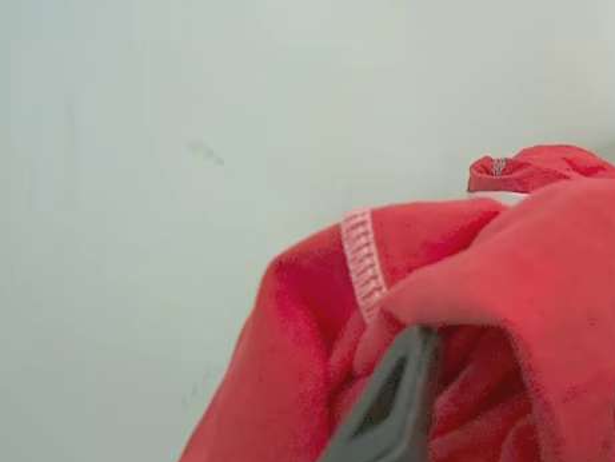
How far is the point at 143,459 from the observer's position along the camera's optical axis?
2.252 ft

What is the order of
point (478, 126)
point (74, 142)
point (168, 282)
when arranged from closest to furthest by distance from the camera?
point (74, 142), point (168, 282), point (478, 126)

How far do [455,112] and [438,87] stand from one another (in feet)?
0.16

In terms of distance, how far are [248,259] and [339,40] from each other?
250 millimetres

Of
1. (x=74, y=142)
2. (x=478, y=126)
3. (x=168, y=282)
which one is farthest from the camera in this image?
(x=478, y=126)

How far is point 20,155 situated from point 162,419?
27.4 cm

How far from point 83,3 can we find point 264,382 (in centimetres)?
51.5

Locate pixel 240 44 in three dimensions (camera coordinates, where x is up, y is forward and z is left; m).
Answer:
(0.171, 0.666, 0.055)

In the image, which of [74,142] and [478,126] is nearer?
[74,142]

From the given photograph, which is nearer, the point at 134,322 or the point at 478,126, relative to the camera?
the point at 134,322

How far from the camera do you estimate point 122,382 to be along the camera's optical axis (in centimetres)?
65.8

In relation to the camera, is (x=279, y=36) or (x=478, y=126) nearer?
(x=279, y=36)

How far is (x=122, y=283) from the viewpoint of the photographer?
640mm

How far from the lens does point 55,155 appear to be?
0.59m

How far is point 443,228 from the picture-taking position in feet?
0.42

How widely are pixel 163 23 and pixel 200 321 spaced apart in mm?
273

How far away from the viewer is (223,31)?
65.2 cm

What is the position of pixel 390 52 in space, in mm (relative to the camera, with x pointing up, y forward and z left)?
(206, 779, -95)

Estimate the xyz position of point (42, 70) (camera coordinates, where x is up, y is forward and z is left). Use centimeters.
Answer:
(11.6, 57.0, 18.6)

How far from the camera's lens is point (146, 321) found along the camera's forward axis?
660 millimetres

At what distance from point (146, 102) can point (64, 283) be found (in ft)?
0.54

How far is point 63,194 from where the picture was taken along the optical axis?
1.959ft

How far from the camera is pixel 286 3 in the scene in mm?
685
